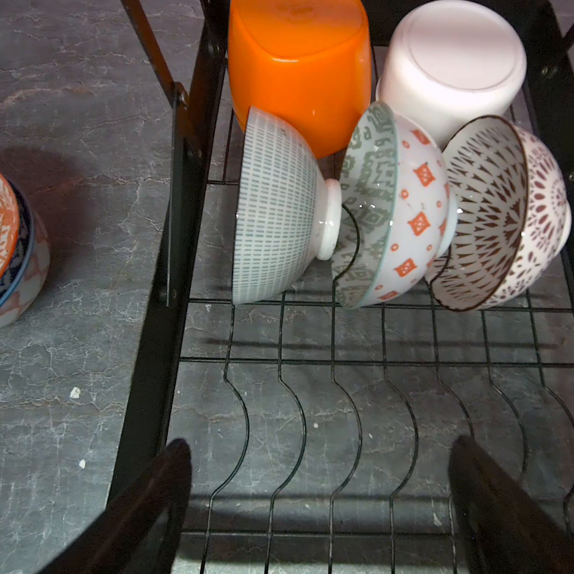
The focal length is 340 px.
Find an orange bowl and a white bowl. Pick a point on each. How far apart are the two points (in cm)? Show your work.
Orange bowl: at (300, 52), depth ≈ 20.6 cm
White bowl: at (453, 72), depth ≈ 23.7 cm
Difference across the image ≈ 10.7 cm
Depth difference = 23.7 - 20.6 = 3.1 cm
Distance = sqrt(difference across the image^2 + depth difference^2) = sqrt(10.7^2 + 3.1^2) = 11.1 cm
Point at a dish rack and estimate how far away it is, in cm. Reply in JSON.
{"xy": [320, 402], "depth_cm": 23.8}
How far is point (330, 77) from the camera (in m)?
0.218
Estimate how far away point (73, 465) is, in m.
0.220
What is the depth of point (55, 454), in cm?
22.2
